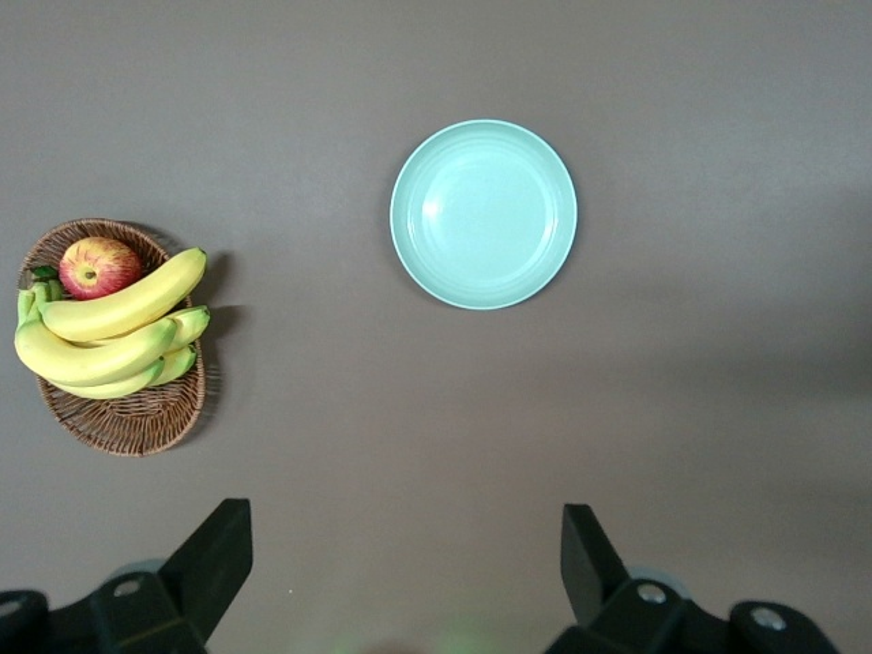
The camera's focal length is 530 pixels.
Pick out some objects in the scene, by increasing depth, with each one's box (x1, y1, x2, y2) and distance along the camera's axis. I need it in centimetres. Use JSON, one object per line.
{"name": "yellow banana", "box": [15, 300, 177, 387], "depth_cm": 53.2}
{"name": "yellow banana", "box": [41, 248, 206, 342], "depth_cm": 53.7}
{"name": "red apple", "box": [59, 237, 143, 300], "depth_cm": 54.5}
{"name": "yellow banana", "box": [49, 357, 165, 399], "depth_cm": 55.5}
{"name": "yellow banana", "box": [76, 305, 210, 352], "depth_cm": 56.0}
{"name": "yellow banana", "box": [149, 345, 196, 387], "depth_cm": 57.8}
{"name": "turquoise plate", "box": [390, 120, 578, 309], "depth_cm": 57.8}
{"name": "brown wicker basket", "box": [18, 218, 206, 456], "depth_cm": 63.5}

